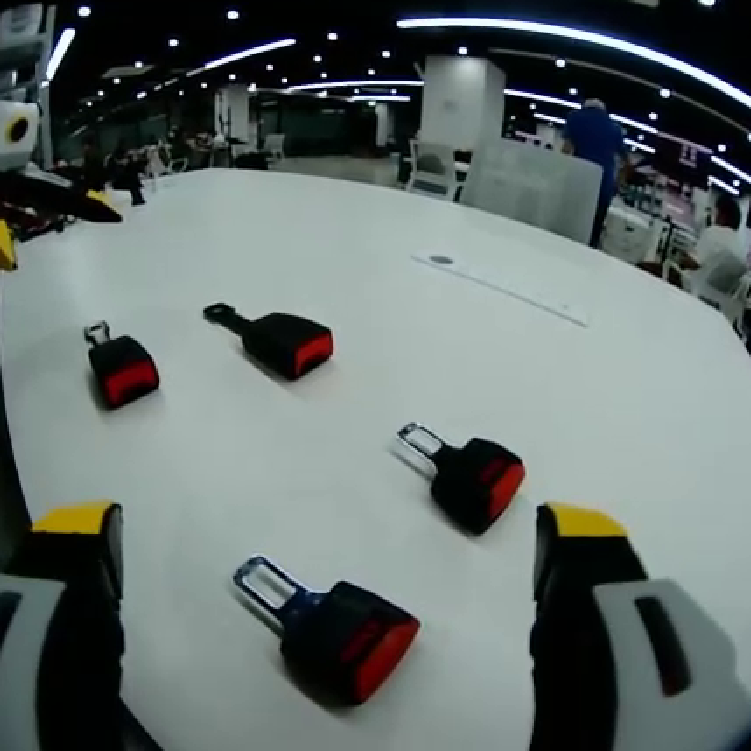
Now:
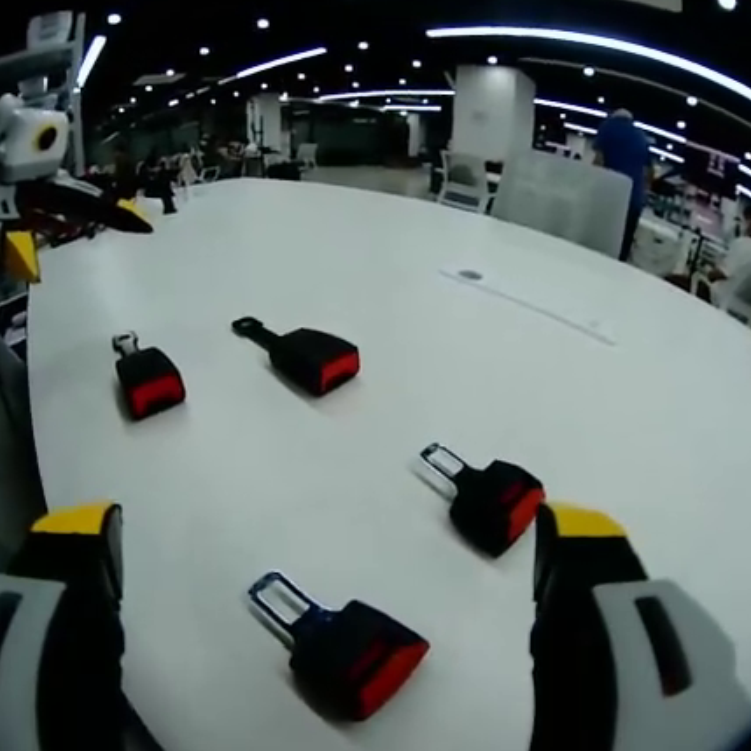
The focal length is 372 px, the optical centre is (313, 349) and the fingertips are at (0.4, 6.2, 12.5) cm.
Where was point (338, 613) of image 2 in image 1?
[326, 595]
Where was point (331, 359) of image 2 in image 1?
[305, 342]
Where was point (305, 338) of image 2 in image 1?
[278, 323]
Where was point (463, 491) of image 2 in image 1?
[442, 469]
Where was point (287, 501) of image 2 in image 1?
[267, 485]
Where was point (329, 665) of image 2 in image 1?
[321, 650]
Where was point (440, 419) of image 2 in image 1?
[415, 399]
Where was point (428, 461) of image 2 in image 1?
[406, 440]
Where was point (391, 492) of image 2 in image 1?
[370, 473]
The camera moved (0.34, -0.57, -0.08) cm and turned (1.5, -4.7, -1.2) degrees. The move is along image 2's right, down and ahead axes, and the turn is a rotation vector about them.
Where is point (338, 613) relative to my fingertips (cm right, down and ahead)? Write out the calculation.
In image 1: (326, 595)
Lens distortion: too large to triangulate
Estimated depth ≈ 13.4 cm
Right of the camera ≈ 1.1 cm
Down from the camera ≈ 11.7 cm
From the fingertips = (right, down, depth) - fingertips = (1.1, 11.7, 13.4) - (0.4, 6.2, 12.5) = (0.7, 5.5, 0.9) cm
Between the fingers? no
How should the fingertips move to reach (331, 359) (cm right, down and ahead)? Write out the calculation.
In image 1: (305, 342)
Lens distortion: small
With the camera's turn undone = (305, 342) rotated by (-1.5, 4.7, 1.2) degrees = (336, 352)
Disparity in y = 352 - 359 = -7 px, too small to triangulate
Estimated depth ≈ 29.3 cm
Right of the camera = (x - centre x) * depth / focal length = (331 - 313) * 29.3 / 372 = 1.4 cm
Down from the camera = (y - centre y) * depth / focal length = (359 - 349) * 29.3 / 372 = 0.8 cm
From the fingertips = (right, down, depth) - fingertips = (1.4, 0.8, 29.3) - (0.4, 6.2, 12.5) = (1.0, -5.4, 16.8) cm
Between the fingers? no
